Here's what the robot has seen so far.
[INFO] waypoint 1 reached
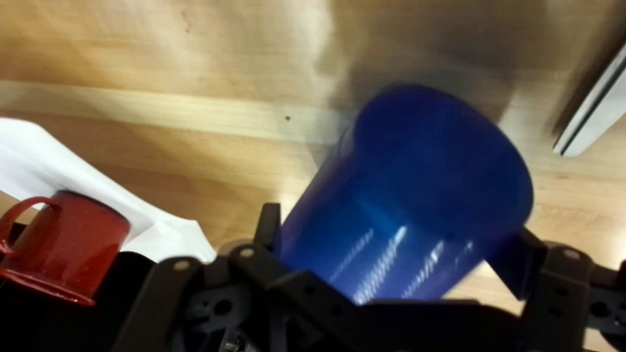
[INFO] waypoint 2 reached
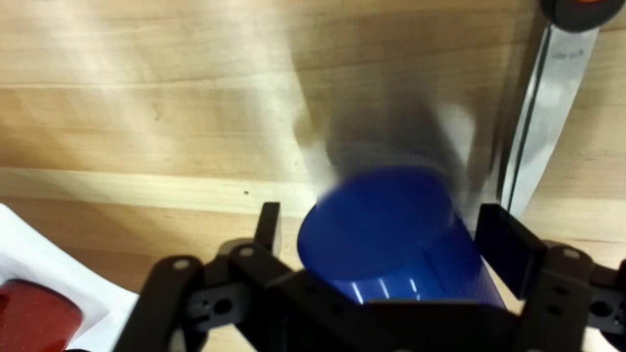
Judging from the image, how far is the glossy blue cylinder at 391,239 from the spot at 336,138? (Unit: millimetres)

52

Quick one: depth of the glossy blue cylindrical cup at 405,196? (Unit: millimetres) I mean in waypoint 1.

111

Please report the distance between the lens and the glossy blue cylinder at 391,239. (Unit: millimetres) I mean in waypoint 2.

127

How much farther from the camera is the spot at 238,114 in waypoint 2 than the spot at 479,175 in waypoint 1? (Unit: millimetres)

43

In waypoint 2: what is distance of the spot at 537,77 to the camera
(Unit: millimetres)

119

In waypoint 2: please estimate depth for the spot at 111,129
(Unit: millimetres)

175

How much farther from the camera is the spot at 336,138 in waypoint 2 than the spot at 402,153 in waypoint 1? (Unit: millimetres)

40

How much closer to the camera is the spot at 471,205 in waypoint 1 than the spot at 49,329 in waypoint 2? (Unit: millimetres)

202

